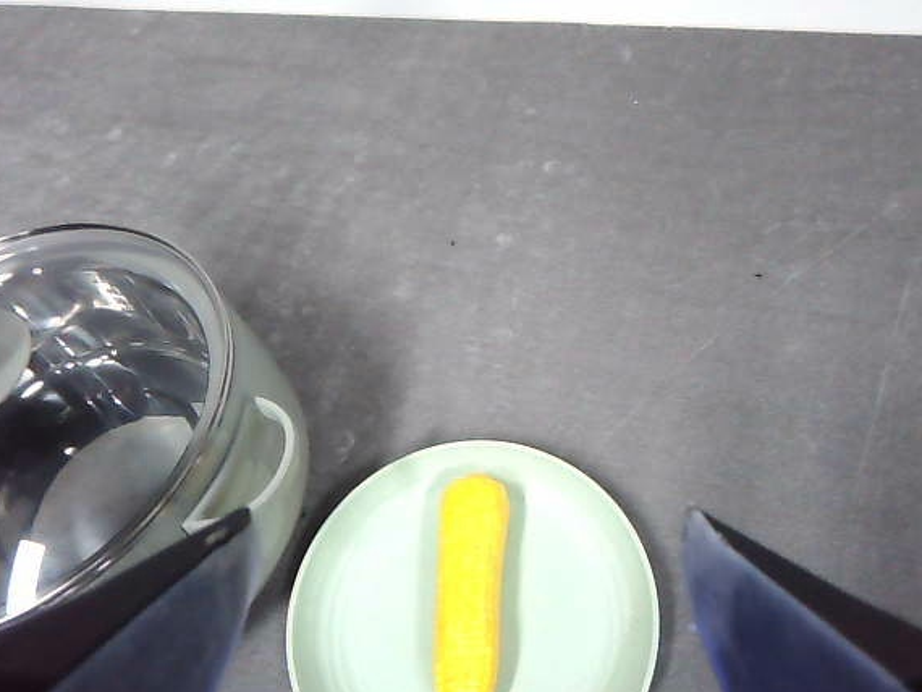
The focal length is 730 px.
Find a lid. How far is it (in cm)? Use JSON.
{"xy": [86, 338], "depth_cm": 45.4}
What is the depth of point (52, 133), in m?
0.713
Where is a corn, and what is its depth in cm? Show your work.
Position in the image: (474, 510)
Endpoints: (438, 597), (501, 600)
Span in the image = √((501 − 438)² + (600 − 597)²) = 63 px
True span ≈ 3.3 cm
Depth = focal length × true span ÷ span in the image = 730 × 3.3 ÷ 63 = 38.2 cm
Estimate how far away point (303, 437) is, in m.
0.431
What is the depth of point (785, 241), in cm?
52.5
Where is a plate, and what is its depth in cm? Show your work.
Position in the image: (581, 605)
Endpoints: (290, 607), (657, 607)
Span in the image = 657 − 290 = 367 px
True span ≈ 20.0 cm
Depth = focal length × true span ÷ span in the image = 730 × 20.0 ÷ 367 = 39.8 cm
